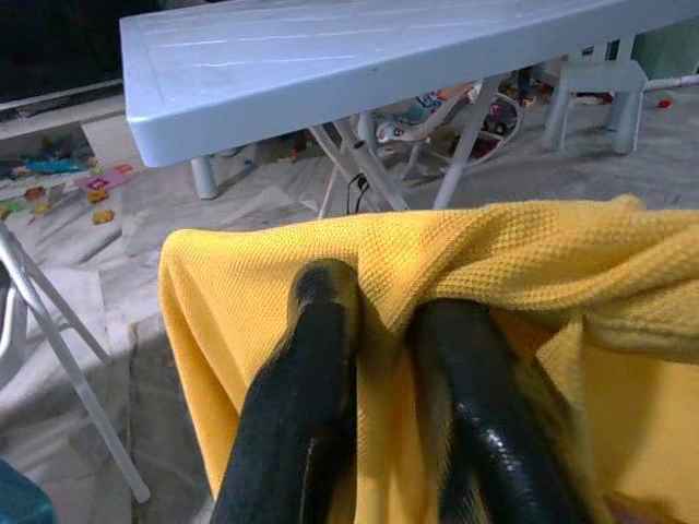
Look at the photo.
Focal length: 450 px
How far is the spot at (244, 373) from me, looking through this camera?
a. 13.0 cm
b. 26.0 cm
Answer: a.
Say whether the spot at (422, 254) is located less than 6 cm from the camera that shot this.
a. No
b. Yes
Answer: a.
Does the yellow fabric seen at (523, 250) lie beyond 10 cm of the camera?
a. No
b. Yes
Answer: a.
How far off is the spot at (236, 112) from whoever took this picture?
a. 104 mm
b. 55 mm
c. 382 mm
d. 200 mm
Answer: c.
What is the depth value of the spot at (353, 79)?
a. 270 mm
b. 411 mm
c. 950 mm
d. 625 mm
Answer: b.
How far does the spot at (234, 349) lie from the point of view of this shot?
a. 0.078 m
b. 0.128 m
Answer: b.
